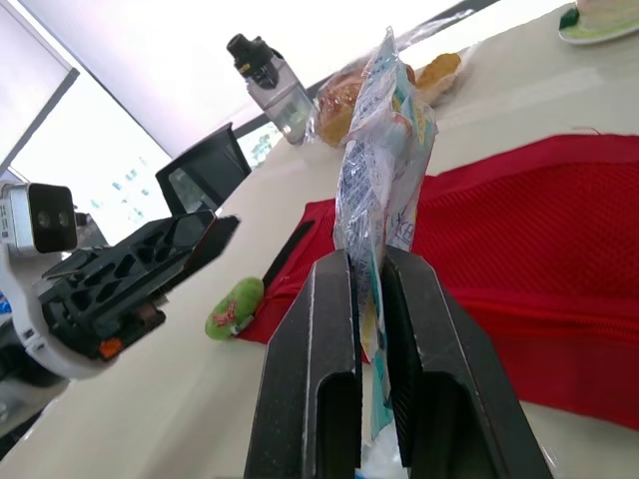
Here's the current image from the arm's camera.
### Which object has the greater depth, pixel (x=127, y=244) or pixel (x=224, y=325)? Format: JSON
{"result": "pixel (x=224, y=325)"}

